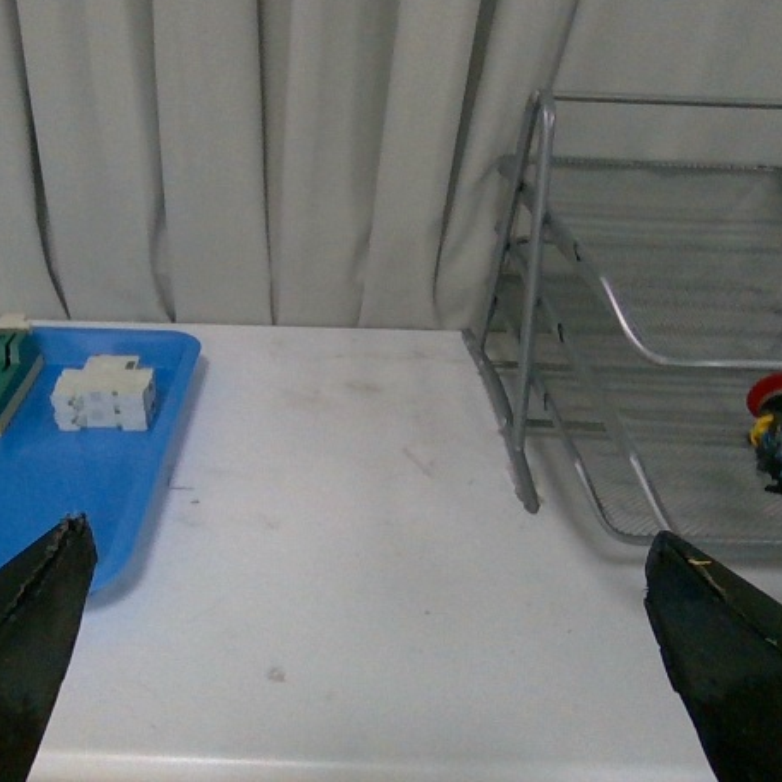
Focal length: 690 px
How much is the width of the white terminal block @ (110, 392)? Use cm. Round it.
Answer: Maybe 8cm.
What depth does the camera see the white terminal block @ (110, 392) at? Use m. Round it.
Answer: That's 0.55m.
